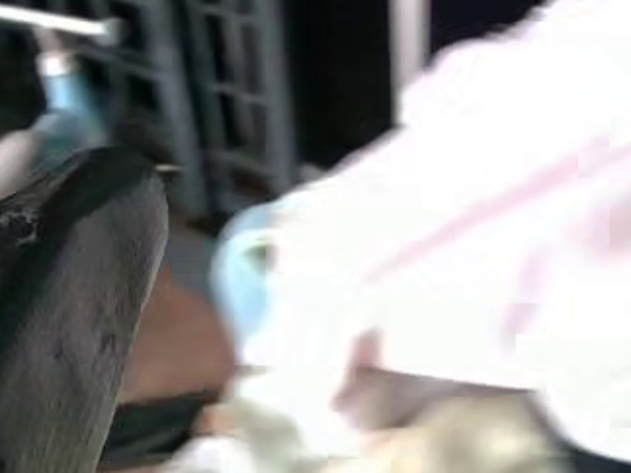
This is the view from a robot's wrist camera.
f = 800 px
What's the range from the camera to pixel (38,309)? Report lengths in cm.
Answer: 7.0 cm
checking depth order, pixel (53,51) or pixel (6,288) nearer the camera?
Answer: Pixel (6,288)
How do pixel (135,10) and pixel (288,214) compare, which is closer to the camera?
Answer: Pixel (288,214)
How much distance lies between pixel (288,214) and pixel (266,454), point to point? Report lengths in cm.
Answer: 12.2 cm
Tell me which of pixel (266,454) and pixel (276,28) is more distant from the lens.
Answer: Pixel (276,28)
